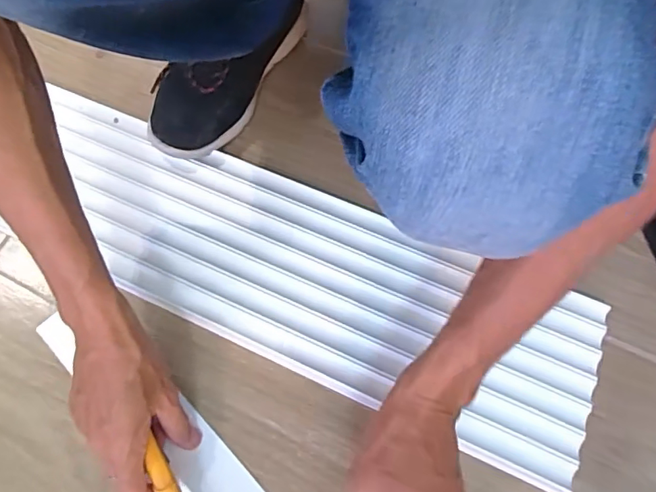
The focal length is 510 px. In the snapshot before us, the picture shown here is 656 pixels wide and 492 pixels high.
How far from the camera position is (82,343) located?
0.346 m

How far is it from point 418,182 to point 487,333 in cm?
18.4

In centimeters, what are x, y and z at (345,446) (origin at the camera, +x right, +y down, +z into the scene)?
(1.3, 16.6, 42.9)

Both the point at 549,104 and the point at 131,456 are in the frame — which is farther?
the point at 131,456

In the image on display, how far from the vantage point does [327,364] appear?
45.1 cm

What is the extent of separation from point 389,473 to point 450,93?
25.2cm

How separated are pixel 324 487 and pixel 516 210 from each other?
12.53 inches

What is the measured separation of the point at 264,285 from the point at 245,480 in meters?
0.171

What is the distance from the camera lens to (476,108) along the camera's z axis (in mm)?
162

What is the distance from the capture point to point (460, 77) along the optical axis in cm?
16.1

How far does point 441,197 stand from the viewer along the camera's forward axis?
0.185 meters

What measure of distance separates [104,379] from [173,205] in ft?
0.690

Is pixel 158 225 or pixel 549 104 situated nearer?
pixel 549 104

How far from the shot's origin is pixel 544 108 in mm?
162

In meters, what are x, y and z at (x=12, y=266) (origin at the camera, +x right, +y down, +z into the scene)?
(-0.310, 0.020, 0.457)

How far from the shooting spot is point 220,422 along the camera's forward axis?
423 mm

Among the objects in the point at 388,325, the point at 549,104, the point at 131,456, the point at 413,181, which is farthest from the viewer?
the point at 388,325

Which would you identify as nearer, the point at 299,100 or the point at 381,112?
the point at 381,112

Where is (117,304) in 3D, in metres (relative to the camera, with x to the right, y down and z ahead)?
(-0.149, 0.042, 0.340)

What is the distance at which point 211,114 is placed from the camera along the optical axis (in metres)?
0.499

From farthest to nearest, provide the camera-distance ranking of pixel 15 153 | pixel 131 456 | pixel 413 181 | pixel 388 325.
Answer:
pixel 388 325, pixel 131 456, pixel 15 153, pixel 413 181

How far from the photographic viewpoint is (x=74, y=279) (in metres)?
0.323

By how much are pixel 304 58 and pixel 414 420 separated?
1.406 ft
